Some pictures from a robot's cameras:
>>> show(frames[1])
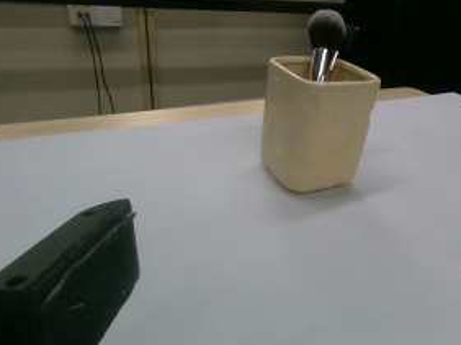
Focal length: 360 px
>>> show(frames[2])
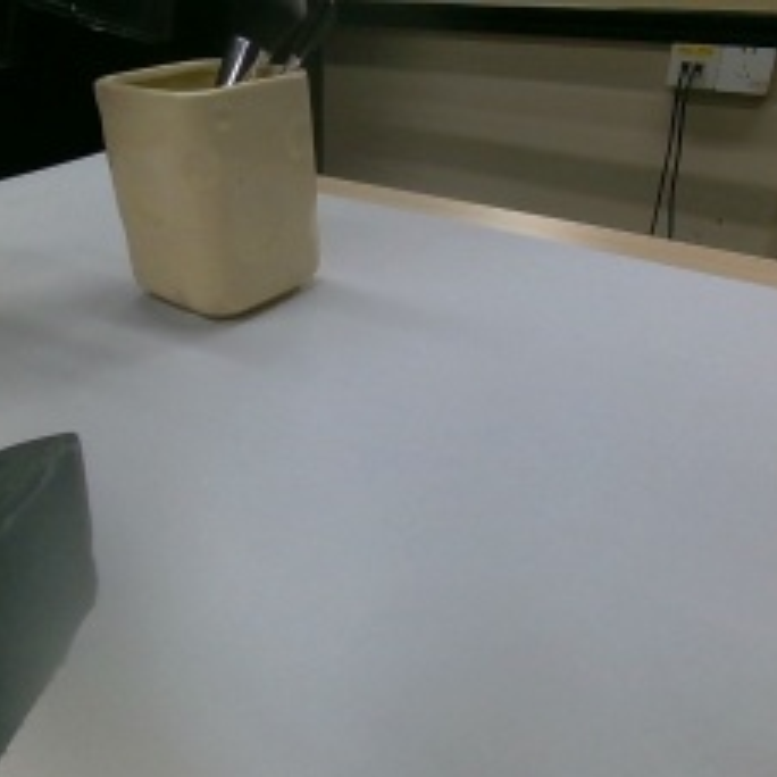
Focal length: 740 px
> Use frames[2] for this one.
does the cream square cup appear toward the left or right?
left
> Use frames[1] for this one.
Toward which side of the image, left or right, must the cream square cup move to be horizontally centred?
left
